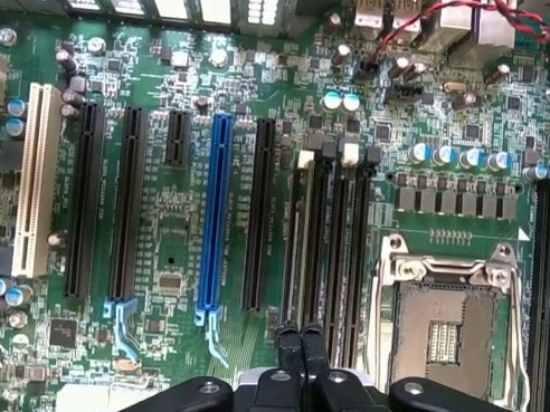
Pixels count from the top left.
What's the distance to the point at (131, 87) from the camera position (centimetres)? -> 21.2 cm.
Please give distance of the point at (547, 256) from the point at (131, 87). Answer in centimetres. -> 22.2 cm.
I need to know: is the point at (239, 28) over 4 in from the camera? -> Yep.
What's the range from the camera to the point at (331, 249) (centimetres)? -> 21.2 cm.
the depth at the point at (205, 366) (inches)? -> 8.2 in.
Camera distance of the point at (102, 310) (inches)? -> 8.1 in.
